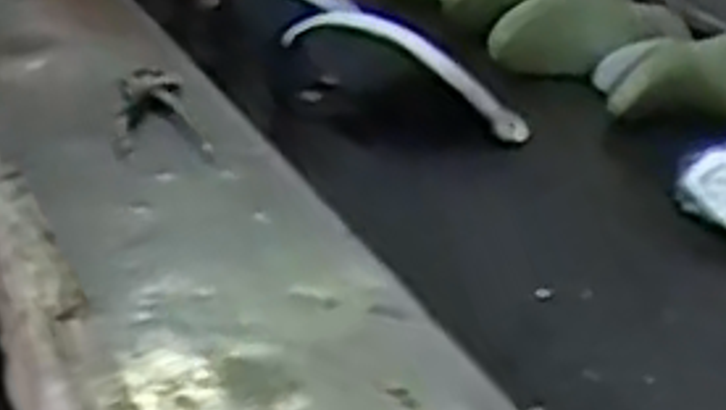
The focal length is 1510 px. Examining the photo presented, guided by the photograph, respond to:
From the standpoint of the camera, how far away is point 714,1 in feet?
6.29

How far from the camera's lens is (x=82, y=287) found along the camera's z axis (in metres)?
0.96

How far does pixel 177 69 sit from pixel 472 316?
0.40 metres

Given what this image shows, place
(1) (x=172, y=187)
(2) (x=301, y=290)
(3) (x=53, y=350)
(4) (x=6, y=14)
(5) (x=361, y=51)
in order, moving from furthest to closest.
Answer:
(4) (x=6, y=14) > (5) (x=361, y=51) > (1) (x=172, y=187) > (2) (x=301, y=290) > (3) (x=53, y=350)

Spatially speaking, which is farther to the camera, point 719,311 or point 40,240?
point 719,311

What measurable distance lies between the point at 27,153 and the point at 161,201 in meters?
0.16

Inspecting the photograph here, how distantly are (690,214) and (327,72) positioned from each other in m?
0.36

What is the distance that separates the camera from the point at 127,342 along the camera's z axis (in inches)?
34.73

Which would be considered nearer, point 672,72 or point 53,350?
point 53,350

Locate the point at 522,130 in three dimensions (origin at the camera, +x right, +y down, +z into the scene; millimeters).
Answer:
(152, -72, 1448)

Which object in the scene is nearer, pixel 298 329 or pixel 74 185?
pixel 298 329

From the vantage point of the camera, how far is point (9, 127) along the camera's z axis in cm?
120.7

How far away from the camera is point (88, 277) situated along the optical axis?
974 mm

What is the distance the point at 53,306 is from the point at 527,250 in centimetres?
39.6

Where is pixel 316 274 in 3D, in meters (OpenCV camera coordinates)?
(-0.031, 0.047, 1.010)

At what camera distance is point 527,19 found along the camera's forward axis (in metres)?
1.60

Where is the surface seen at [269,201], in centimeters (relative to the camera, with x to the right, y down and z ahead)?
(-6.7, -0.3, 108.3)

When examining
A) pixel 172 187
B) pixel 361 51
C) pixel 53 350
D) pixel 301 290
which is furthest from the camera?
pixel 361 51

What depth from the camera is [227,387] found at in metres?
0.86

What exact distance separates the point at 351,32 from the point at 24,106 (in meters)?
0.29

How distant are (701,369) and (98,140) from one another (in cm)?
51.4

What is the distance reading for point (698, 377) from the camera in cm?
101.1

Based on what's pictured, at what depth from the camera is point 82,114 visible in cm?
124.7
